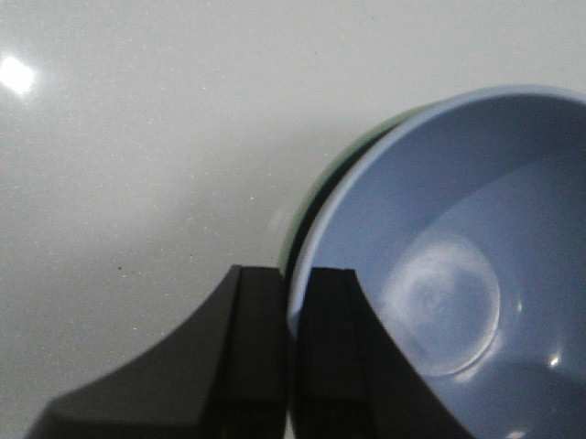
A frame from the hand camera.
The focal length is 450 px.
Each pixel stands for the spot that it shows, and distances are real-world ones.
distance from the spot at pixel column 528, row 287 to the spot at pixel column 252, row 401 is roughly 13.6 centimeters
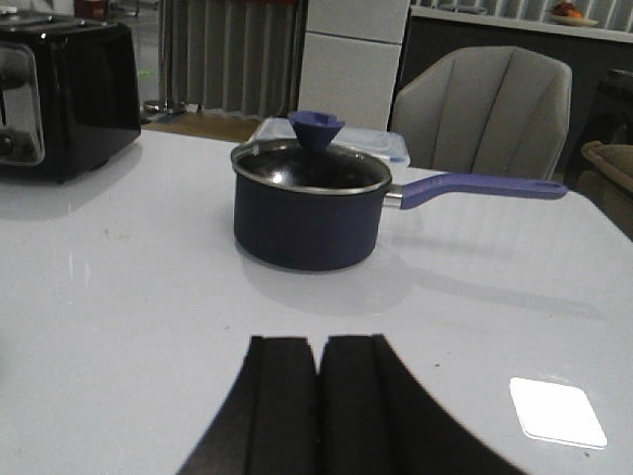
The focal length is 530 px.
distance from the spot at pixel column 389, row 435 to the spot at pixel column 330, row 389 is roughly 1.4 centimeters
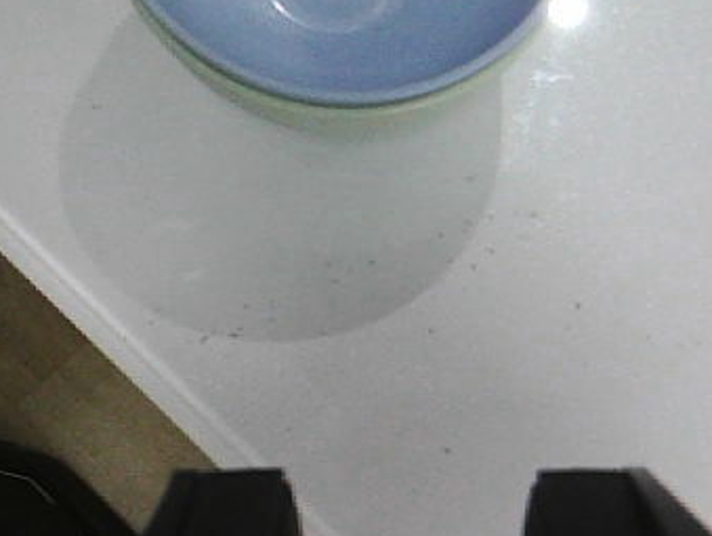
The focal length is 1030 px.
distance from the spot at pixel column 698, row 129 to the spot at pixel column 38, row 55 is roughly 21.9 centimeters
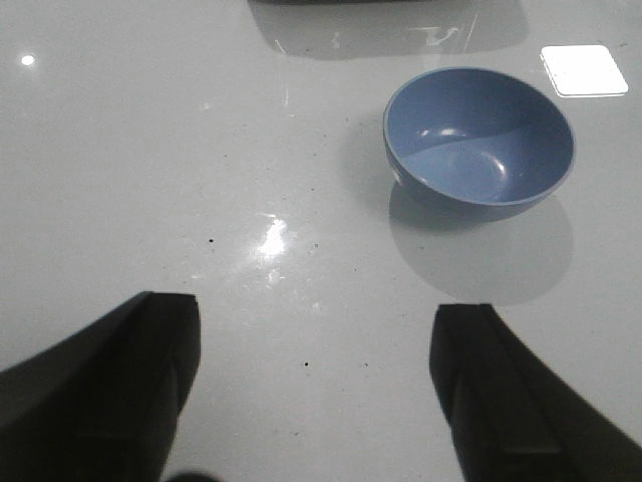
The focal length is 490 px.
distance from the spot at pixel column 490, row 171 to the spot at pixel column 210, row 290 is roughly 24.0 centimeters
